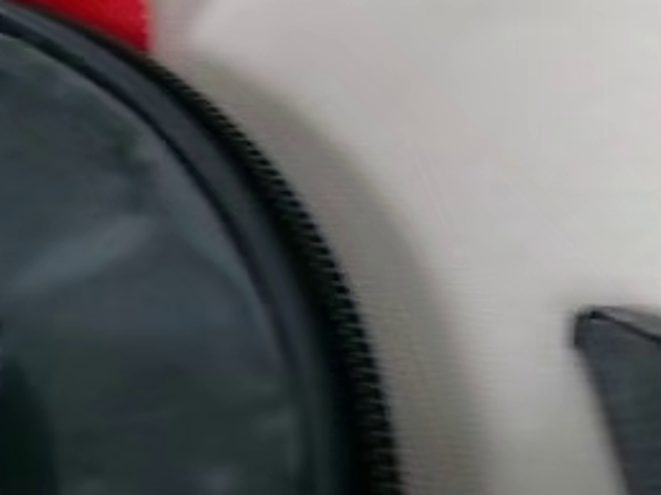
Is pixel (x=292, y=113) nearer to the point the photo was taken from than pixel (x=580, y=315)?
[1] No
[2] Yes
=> [1] No
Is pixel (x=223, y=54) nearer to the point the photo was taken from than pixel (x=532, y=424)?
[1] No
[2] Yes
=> [1] No
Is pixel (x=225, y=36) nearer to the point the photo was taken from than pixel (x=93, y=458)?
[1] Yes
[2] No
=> [2] No
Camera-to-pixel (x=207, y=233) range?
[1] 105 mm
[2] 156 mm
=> [1] 105 mm
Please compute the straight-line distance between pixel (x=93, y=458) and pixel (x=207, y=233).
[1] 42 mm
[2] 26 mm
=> [2] 26 mm
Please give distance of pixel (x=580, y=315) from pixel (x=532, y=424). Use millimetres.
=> 12 mm.
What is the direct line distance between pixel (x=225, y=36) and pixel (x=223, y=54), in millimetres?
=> 3 mm.
